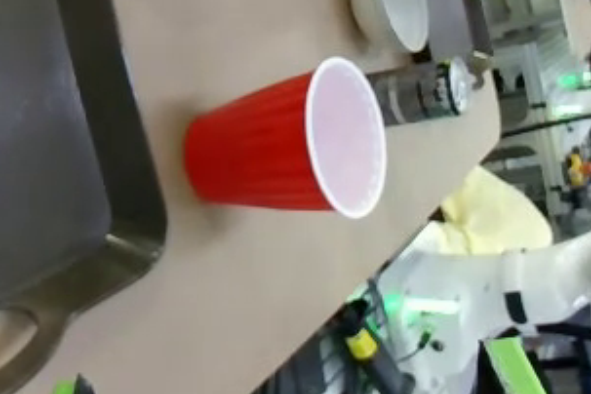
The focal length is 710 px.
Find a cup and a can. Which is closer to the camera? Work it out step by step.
Cup: at (295, 145), depth ≈ 39.1 cm
Can: at (426, 90), depth ≈ 58.8 cm
Depths: 39.1 < 58.8
Answer: cup
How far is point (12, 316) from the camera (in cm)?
32.0
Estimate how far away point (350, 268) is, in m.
0.612
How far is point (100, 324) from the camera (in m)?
0.370
